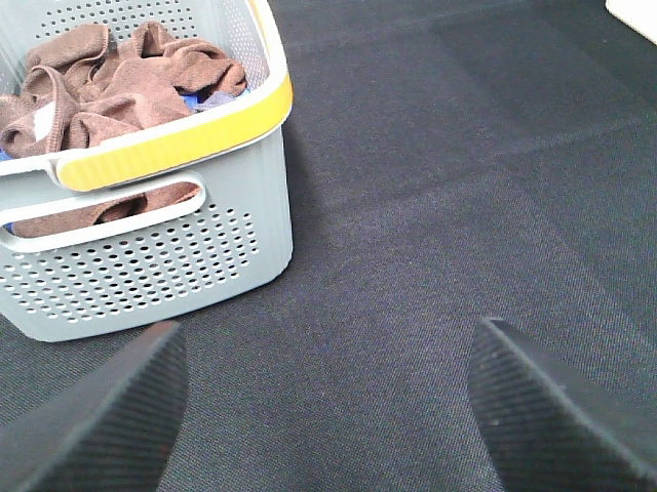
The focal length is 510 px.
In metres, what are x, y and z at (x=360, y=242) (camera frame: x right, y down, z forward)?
(0.031, 0.018, 0.459)

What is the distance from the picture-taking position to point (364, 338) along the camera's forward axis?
15.56 inches

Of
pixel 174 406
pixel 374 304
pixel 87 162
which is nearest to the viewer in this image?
pixel 174 406

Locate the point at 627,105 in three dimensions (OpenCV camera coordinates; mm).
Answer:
(337, -132, 572)

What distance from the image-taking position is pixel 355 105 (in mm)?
593

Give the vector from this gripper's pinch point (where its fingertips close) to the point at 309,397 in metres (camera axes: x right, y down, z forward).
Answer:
(-0.012, 0.094, 0.246)

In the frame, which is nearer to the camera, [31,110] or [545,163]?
[31,110]

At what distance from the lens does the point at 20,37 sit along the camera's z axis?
554 millimetres

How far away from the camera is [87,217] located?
34.3 cm

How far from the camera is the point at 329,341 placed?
39.4cm

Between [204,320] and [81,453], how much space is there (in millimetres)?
350

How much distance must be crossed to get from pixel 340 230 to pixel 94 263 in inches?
8.42

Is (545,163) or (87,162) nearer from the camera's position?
(87,162)

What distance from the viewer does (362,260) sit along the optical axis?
0.445m

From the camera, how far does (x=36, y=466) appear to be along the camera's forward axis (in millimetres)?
63

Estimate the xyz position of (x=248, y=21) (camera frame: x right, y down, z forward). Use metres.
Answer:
(-0.060, -0.157, 0.395)

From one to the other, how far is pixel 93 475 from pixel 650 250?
0.480m

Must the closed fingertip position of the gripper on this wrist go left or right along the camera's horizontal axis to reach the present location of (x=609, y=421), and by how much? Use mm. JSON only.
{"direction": "right", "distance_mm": 42}

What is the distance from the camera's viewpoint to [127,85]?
516 mm

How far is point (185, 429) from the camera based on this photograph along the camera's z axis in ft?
1.165

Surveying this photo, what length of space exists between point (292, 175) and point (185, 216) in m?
0.204

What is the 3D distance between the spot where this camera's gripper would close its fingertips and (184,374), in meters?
0.033

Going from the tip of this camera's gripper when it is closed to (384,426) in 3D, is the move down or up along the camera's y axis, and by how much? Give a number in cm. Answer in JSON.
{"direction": "down", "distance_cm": 10.9}

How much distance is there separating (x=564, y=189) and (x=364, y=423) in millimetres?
299

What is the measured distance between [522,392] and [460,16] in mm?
718

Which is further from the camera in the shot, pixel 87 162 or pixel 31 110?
pixel 31 110

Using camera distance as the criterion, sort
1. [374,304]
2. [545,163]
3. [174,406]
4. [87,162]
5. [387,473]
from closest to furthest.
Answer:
[174,406]
[87,162]
[387,473]
[374,304]
[545,163]
